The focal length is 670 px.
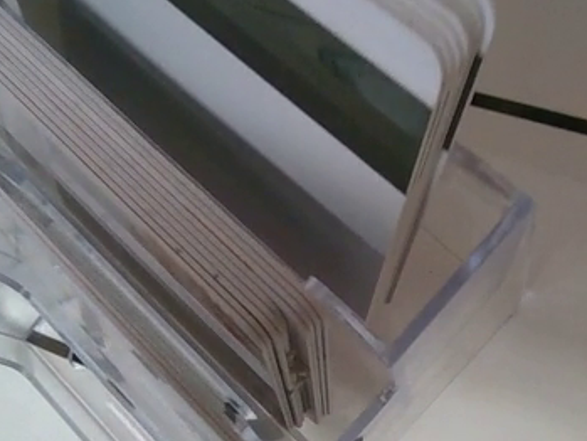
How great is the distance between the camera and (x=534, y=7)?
17.4cm

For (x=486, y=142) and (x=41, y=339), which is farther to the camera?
(x=41, y=339)

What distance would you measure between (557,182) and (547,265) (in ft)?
0.07

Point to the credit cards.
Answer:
(342, 15)

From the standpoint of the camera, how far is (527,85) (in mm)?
170

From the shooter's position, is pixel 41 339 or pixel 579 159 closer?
pixel 579 159

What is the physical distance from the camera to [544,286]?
0.514 ft

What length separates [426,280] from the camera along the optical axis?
16.6cm

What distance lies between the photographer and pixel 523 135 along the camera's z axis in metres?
0.17

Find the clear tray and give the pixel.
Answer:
[468,285]

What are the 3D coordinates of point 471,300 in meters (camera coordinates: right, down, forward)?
(0.043, 0.019, 0.156)

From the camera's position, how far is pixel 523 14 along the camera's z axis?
174 millimetres

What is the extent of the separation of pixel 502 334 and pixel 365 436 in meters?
0.04

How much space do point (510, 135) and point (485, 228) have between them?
0.081ft

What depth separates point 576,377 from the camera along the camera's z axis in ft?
0.49

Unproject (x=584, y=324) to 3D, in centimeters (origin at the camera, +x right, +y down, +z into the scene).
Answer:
(7.0, 2.4, 15.2)

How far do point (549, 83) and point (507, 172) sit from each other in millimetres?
25

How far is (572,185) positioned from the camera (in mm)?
160
